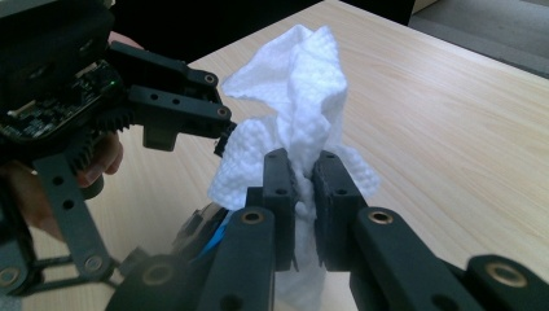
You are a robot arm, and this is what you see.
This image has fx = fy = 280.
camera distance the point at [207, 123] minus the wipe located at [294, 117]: 0.051 metres
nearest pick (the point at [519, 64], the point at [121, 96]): the point at [121, 96]
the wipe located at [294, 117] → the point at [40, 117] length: 0.094 metres
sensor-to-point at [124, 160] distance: 0.369 metres
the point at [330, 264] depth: 0.077 metres
